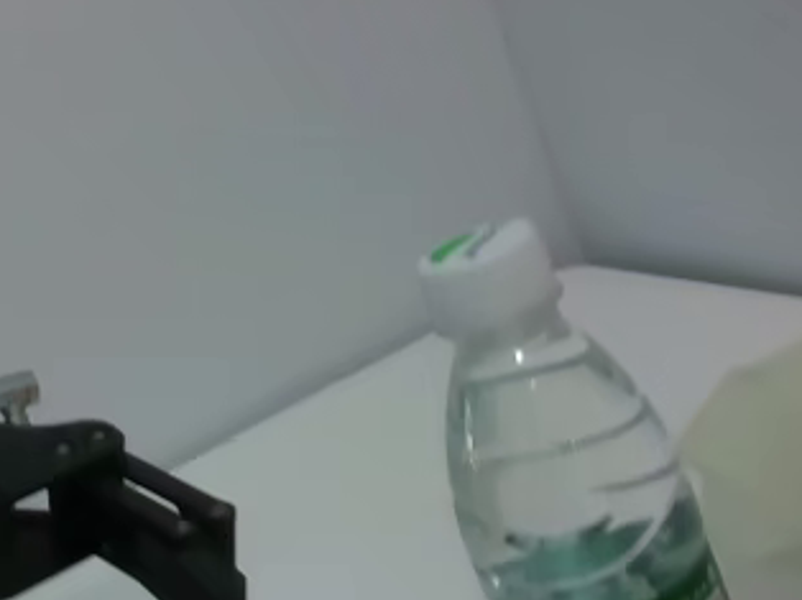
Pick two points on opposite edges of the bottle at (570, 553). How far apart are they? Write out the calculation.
Actual size ≈ 5.8 cm
Edge pixels: (483, 589), (696, 503)
Apparent size = √((696 − 483)² + (589 − 503)²) = 230 px
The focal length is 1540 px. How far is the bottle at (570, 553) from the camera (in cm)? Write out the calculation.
Distance from the camera = focal length × actual size ÷ apparent size = 1540 × 5.8 ÷ 230 = 38.8 cm
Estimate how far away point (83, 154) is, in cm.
83.5
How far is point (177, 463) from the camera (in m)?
0.892
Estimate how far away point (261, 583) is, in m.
0.692
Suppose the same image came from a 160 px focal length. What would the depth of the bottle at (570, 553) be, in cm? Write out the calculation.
Distance from the camera = focal length × actual size ÷ apparent size = 160 × 5.8 ÷ 230 = 4.0 cm
